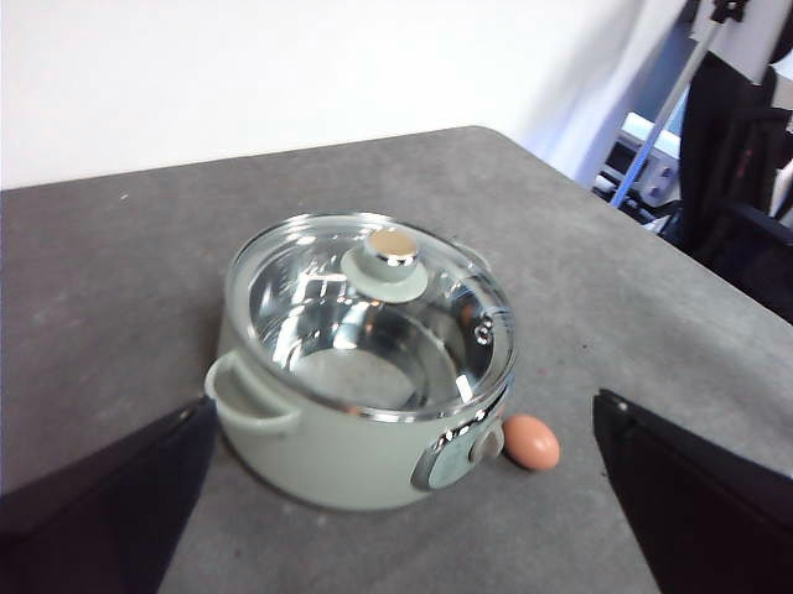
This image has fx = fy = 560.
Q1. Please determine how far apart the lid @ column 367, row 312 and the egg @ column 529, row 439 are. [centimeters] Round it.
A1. Approximately 20 cm.

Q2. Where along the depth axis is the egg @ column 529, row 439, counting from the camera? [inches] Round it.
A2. The egg @ column 529, row 439 sits about 21 in away.

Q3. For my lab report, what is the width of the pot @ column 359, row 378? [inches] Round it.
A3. Roughly 9 in.

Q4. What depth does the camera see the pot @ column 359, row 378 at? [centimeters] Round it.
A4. It's 57 cm away.

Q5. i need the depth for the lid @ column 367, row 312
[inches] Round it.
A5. Looks like 23 in.

